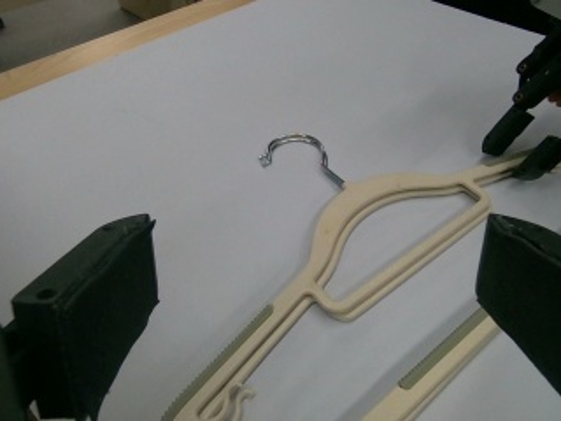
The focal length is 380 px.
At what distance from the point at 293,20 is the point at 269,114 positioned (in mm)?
202

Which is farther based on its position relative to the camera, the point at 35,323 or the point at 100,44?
the point at 100,44

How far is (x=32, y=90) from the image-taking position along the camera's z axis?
0.368 metres

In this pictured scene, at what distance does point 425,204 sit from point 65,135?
300mm

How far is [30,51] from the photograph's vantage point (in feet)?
5.234

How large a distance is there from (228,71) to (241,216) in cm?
19.8

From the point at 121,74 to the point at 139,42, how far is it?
4.30 inches

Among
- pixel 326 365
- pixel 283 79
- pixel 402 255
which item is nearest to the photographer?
pixel 326 365

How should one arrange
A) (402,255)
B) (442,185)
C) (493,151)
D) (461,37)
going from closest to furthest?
(402,255)
(442,185)
(493,151)
(461,37)

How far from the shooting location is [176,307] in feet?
0.731

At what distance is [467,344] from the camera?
208 millimetres

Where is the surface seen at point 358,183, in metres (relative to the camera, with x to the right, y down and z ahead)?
(0.058, -0.020, 0.285)

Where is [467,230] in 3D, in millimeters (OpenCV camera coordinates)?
(129, 14, 264)

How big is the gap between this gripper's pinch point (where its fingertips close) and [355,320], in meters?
0.125

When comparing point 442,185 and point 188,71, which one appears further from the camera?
point 188,71

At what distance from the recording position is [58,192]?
0.921 ft

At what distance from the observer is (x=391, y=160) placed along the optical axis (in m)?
0.311

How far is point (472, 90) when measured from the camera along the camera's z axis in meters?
0.378

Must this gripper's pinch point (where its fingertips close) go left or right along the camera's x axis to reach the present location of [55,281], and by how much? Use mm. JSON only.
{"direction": "left", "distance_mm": 48}

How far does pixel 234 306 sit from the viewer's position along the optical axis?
0.225 m

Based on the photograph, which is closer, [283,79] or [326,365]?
[326,365]

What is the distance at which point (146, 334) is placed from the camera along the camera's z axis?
212mm

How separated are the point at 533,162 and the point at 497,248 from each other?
240 mm

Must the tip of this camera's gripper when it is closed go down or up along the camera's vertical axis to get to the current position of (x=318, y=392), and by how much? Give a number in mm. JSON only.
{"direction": "down", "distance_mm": 86}

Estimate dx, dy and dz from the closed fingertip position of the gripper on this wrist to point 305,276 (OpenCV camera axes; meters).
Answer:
(0.007, 0.033, 0.120)

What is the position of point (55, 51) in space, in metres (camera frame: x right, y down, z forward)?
(-0.960, -0.676, 1.598)

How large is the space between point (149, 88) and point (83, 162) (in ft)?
0.365
